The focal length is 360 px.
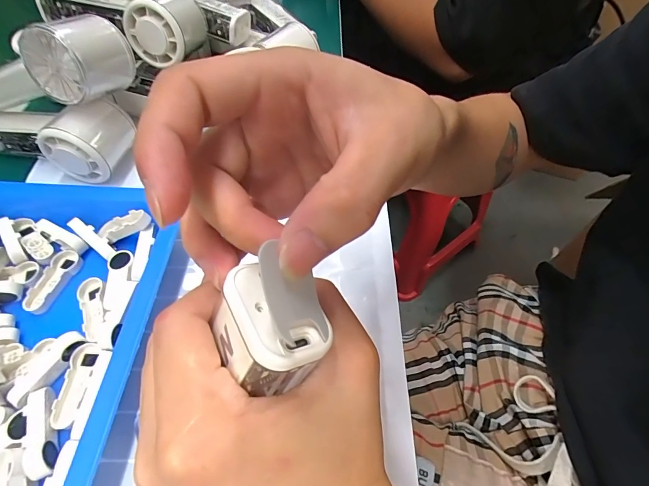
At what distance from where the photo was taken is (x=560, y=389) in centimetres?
31.2

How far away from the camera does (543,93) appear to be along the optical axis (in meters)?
0.282

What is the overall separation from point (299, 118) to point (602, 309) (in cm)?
30.7

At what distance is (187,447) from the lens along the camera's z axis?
0.100 m

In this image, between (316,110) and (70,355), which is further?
(70,355)

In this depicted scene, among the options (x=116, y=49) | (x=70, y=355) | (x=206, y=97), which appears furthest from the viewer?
(x=116, y=49)

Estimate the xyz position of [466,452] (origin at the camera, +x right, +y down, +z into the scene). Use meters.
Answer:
(0.124, 0.183, 0.314)

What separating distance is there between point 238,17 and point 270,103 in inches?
12.46

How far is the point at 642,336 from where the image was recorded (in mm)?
261

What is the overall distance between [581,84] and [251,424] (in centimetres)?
30.2

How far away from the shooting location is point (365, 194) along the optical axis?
0.109 m

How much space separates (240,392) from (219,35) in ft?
1.258

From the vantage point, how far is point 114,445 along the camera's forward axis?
0.217 metres

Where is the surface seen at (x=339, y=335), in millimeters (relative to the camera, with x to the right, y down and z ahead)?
(5, 33, 128)

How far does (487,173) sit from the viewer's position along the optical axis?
274 mm

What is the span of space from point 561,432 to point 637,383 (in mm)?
80

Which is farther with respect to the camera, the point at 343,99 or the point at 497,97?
the point at 497,97

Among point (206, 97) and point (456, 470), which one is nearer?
point (206, 97)

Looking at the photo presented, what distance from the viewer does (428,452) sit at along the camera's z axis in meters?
0.299

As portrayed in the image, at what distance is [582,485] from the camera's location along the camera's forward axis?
0.282 m

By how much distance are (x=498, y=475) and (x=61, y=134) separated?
454 mm

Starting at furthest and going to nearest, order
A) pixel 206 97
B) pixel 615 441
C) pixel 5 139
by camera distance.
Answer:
pixel 5 139, pixel 615 441, pixel 206 97

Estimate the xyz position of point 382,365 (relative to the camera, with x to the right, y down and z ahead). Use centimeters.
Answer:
(4.0, 8.3, 24.5)
